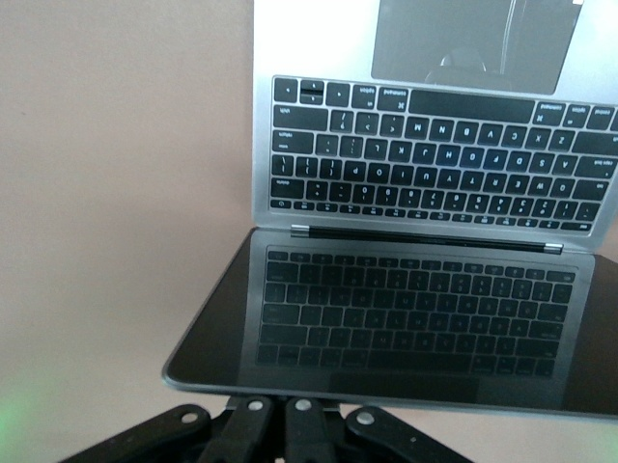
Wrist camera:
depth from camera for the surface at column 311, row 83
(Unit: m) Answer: 0.268 meters
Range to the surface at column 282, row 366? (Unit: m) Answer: 0.149 meters
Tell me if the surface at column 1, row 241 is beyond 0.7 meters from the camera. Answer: No
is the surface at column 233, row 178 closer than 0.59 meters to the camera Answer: Yes
